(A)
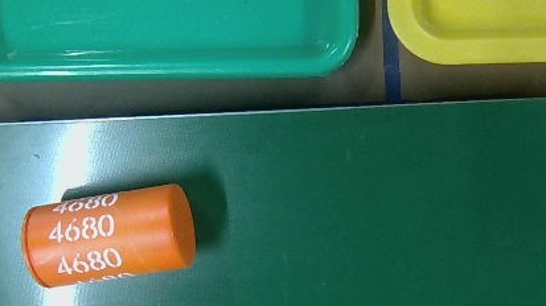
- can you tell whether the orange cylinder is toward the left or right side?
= left
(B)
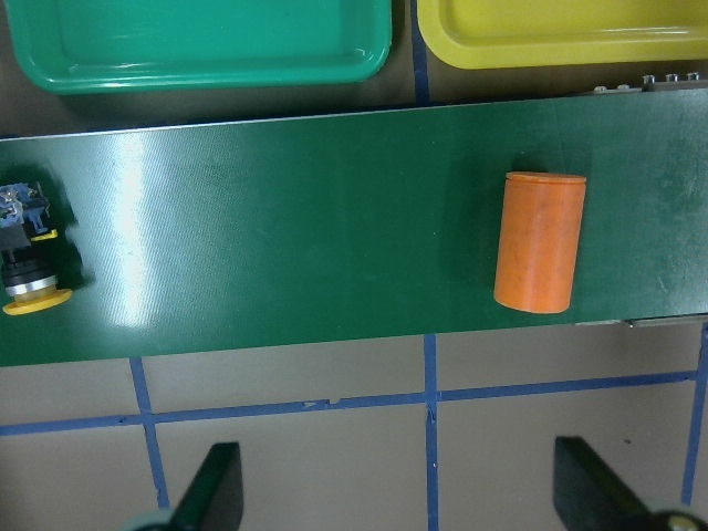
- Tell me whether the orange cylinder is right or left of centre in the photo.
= right
